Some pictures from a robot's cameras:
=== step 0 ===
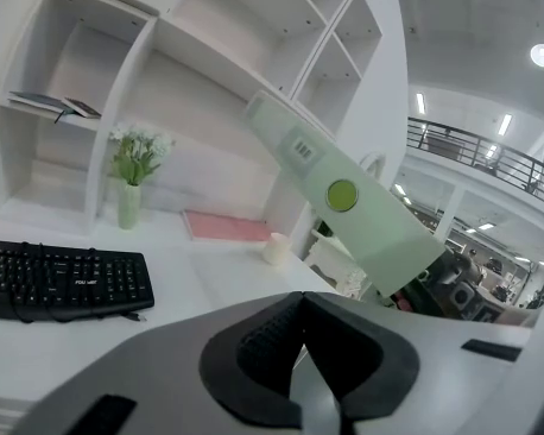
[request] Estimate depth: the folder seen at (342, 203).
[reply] 0.146 meters.
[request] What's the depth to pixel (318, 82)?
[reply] 0.742 meters.
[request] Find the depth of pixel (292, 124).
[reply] 0.196 meters.
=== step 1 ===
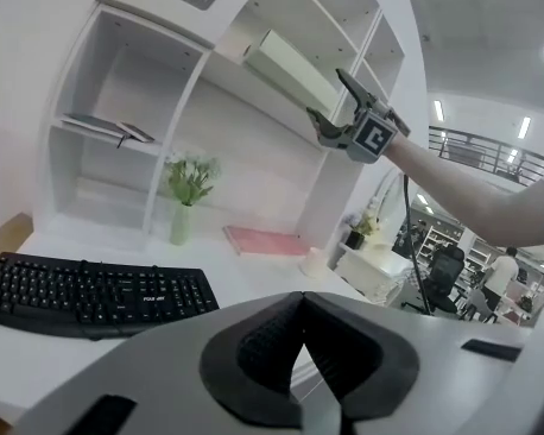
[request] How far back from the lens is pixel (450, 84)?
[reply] 2.068 meters.
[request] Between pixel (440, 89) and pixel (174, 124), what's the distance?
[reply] 5.129 meters.
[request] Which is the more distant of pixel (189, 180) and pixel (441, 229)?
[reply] Pixel (441, 229).
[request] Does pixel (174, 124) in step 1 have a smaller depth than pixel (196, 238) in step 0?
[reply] Yes.
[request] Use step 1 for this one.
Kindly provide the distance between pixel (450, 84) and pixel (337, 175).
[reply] 4.465 meters.
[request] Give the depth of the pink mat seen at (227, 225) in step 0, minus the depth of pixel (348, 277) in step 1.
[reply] -0.480 meters.
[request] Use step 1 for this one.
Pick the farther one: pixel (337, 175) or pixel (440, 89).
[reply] Pixel (440, 89).
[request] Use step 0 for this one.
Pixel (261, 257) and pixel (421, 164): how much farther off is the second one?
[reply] 2.457 meters.
